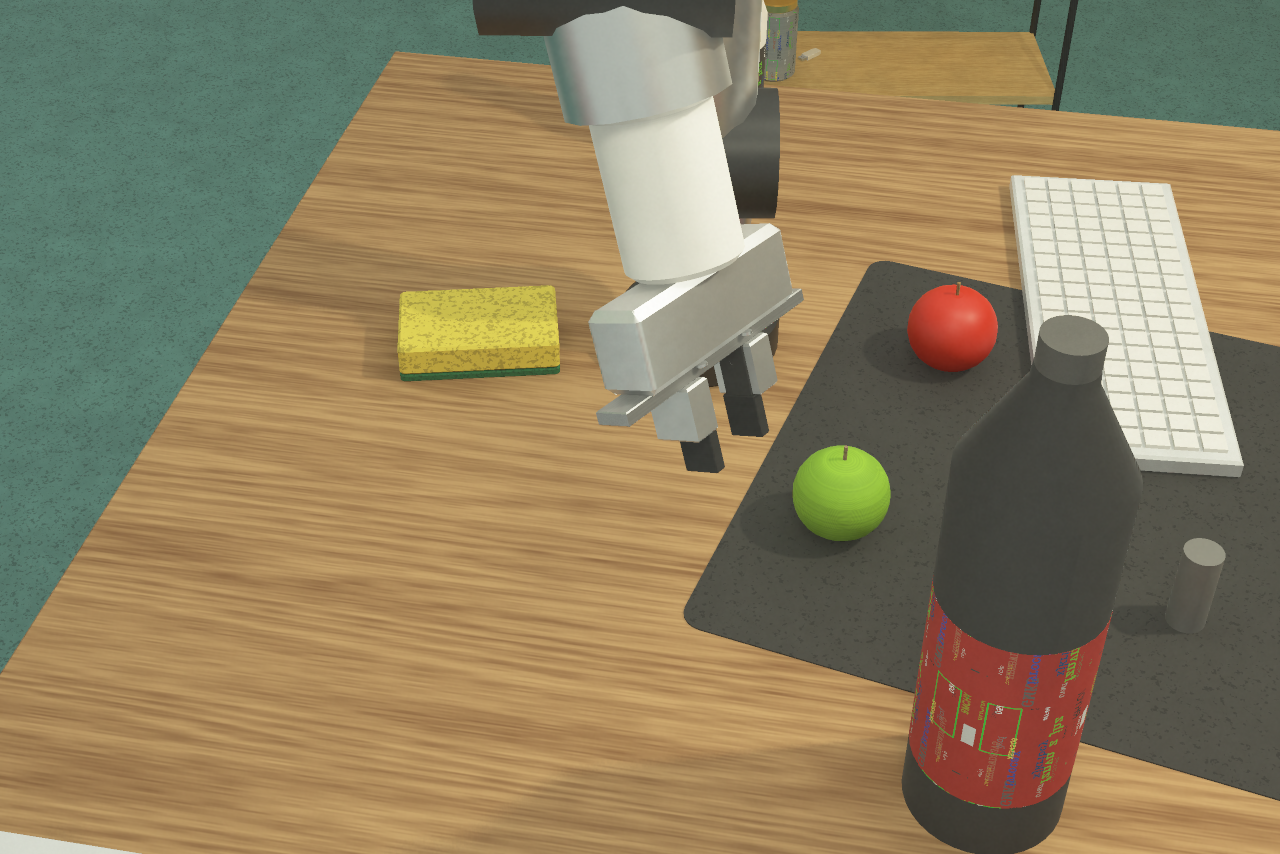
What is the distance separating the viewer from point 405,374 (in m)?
1.223

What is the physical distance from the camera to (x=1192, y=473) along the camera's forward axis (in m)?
1.145

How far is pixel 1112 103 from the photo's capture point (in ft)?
10.822

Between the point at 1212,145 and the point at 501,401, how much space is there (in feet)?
2.284

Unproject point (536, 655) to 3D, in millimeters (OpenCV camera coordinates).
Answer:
(-62, 136, 1021)

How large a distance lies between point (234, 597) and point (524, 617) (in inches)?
7.12

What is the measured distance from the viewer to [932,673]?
0.862 meters

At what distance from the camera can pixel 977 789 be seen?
87.9cm

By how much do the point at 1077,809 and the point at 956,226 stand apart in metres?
0.586

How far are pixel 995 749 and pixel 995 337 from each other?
42.9cm

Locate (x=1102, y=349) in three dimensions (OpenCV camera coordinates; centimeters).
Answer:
(20.0, -3.3, 73.9)

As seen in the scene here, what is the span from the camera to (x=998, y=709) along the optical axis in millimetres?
839

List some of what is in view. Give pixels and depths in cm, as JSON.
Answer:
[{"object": "sponge", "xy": [478, 333], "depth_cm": 122.3}, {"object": "bottle", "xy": [1021, 600], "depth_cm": 79.1}]

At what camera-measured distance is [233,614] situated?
41.19 inches

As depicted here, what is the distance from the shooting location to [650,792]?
3.090 feet

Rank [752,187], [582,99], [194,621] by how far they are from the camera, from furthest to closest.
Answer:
[752,187]
[194,621]
[582,99]

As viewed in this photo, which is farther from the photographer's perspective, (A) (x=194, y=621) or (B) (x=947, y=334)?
(B) (x=947, y=334)

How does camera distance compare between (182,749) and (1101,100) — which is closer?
(182,749)
